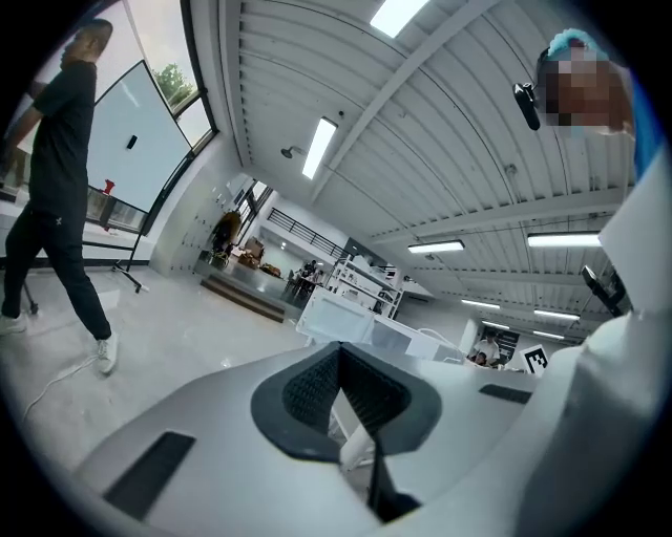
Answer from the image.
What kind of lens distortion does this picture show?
Strong fisheye distortion

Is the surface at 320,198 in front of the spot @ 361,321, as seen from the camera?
no

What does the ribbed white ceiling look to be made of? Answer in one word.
Metal

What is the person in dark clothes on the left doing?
Walking across the room

